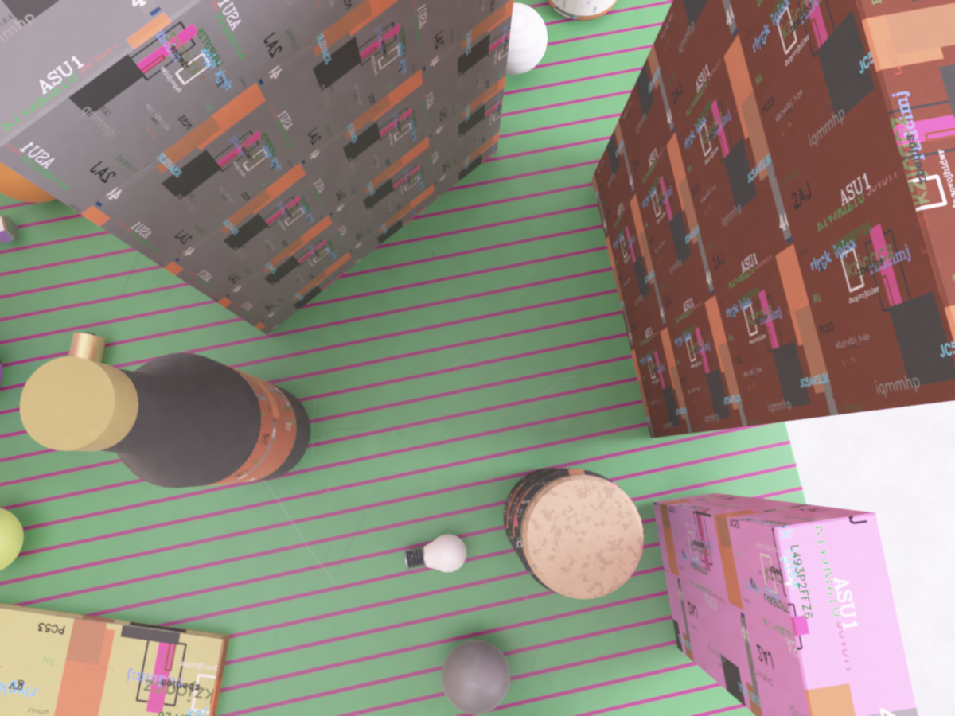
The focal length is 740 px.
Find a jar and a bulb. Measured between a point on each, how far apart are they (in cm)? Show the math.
Jar: pixel (574, 531), depth ≈ 33.6 cm
Bulb: pixel (438, 554), depth ≈ 43.4 cm
Offset across the image ≈ 7.6 cm
Depth offset = 43.4 - 33.6 = 9.8 cm
Total distance = √(offset across the image² + depth offset²) = √(7.6² + 9.8²) = 12.4 cm
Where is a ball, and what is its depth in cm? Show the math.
Pixel: (475, 676)
Opposite edges: (442, 677), (509, 677)
Span in pixels = 509 - 442 = 67 px
Physical span ≈ 3.8 cm
Distance = focal length × physical span / span in pixels = 740 × 3.8 / 67 = 42.0 cm
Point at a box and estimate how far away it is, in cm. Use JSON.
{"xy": [785, 605], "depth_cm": 28.0}
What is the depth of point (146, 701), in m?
0.429
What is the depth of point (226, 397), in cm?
31.6
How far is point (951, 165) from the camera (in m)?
0.180
